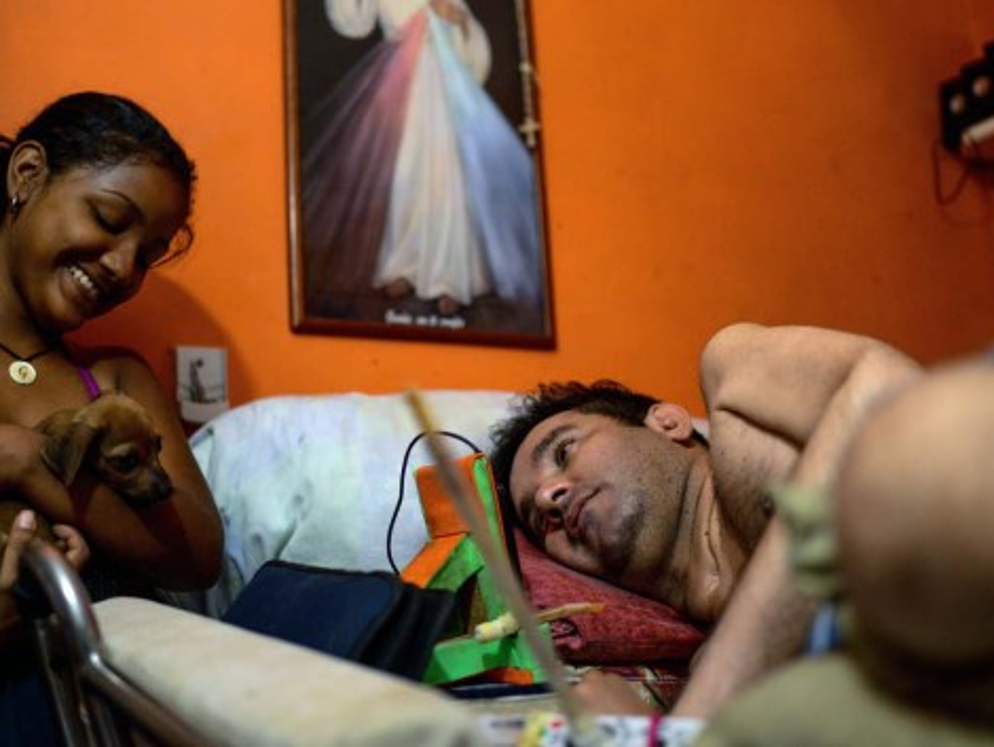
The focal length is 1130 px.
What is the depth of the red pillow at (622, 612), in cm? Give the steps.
Opposite edges: (516, 541), (706, 636)
Real size ≈ 27.8 cm
Apparent size = √((706 - 516)² + (636 - 541)²) = 212 px
Distance = focal length · real size / apparent size = 1130 · 27.8 / 212 = 148.2 cm
